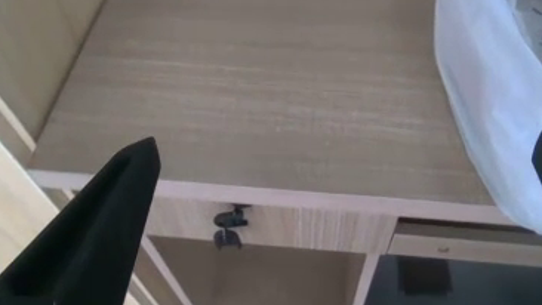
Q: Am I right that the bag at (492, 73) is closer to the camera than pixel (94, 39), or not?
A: Yes.
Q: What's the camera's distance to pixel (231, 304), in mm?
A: 949
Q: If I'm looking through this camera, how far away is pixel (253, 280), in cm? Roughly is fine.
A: 98
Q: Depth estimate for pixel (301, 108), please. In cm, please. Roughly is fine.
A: 45
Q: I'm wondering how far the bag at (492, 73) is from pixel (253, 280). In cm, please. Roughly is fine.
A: 73
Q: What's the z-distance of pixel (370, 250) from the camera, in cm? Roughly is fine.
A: 52
